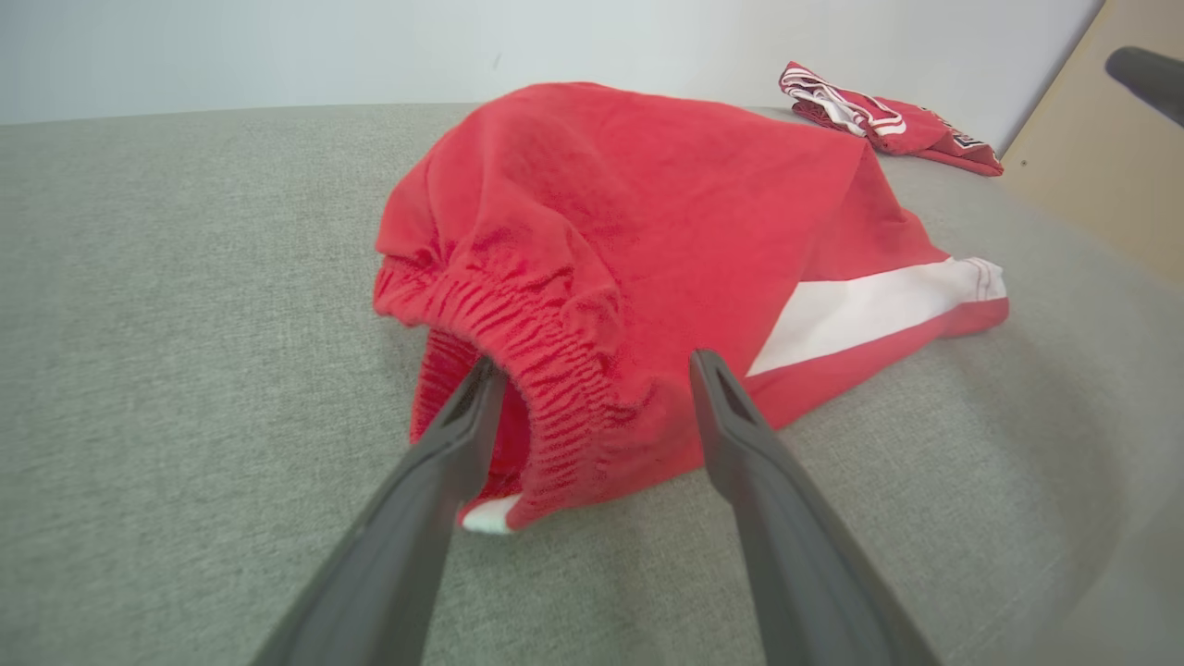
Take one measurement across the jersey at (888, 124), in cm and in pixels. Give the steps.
Real size ≈ 25.4 cm
Edge pixels: (779, 85), (1001, 165)
Apparent size = sqrt((1001 - 779)^2 + (165 - 85)^2) = 236 px
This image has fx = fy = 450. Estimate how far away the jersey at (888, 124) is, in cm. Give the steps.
Depth = focal length * real size / apparent size = 450 * 25.4 / 236 = 48.4 cm
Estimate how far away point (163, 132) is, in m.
0.25
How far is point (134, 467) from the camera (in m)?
0.12
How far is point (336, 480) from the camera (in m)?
0.13
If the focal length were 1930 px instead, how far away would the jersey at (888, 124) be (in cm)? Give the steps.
Depth = focal length * real size / apparent size = 1930 * 25.4 / 236 = 207.7 cm
